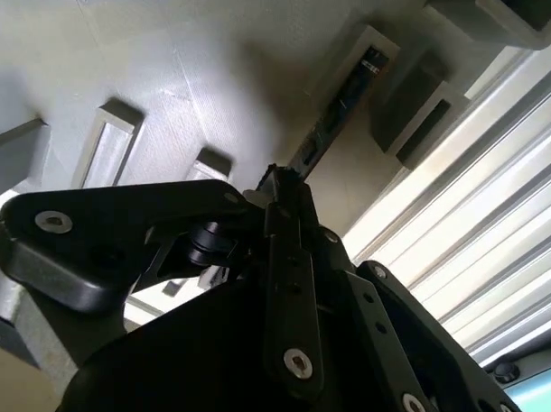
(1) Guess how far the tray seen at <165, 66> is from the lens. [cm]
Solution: 15.5 cm.
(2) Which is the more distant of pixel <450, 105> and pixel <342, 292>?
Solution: Pixel <450, 105>.
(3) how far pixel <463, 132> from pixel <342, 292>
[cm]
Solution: 12.7 cm.
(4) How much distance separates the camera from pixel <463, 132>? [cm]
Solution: 17.5 cm.
